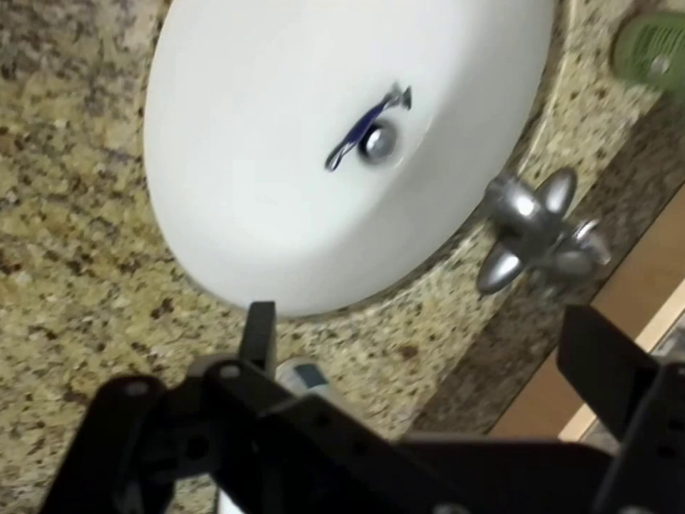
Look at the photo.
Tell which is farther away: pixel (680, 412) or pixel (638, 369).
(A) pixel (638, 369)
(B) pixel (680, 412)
A
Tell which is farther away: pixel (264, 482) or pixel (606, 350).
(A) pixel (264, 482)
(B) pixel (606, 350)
B
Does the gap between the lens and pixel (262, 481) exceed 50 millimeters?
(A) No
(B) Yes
B
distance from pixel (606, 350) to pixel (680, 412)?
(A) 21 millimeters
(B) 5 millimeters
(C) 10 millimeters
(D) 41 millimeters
D
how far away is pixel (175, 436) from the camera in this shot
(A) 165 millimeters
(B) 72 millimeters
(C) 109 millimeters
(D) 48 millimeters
C
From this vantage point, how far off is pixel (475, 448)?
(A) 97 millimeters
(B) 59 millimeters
A
